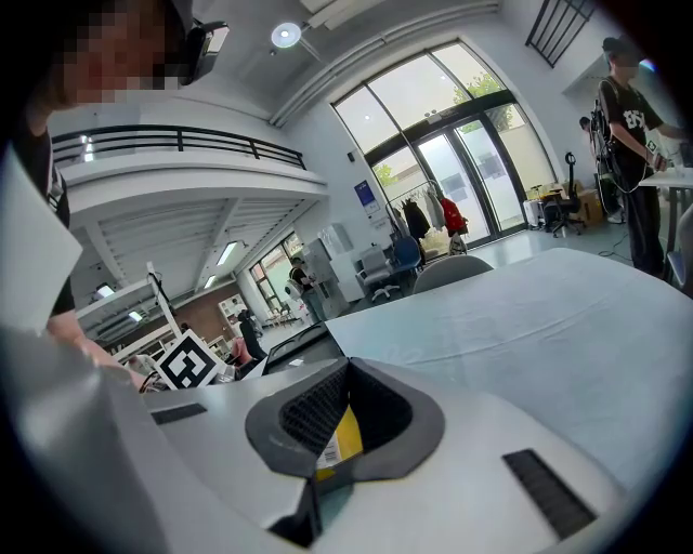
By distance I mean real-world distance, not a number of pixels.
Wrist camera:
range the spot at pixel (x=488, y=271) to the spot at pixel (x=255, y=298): 20.4 ft.
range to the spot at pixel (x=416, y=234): 9.4 ft.
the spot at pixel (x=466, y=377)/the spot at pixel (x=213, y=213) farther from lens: The spot at pixel (x=213, y=213).
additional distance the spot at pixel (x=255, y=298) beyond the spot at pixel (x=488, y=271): 15.8 ft.
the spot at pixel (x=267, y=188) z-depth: 7.0 ft.
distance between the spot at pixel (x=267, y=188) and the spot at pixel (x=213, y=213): 3.4 ft.
